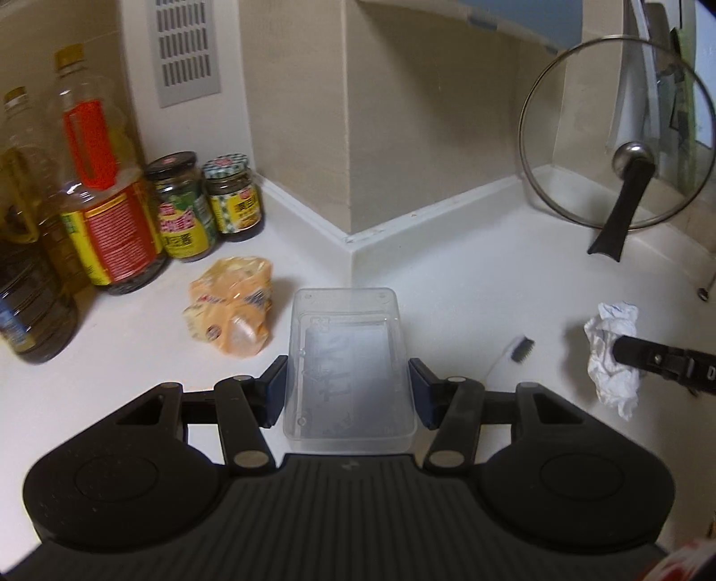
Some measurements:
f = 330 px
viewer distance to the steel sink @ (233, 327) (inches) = Not in frame
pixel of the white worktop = (470, 286)
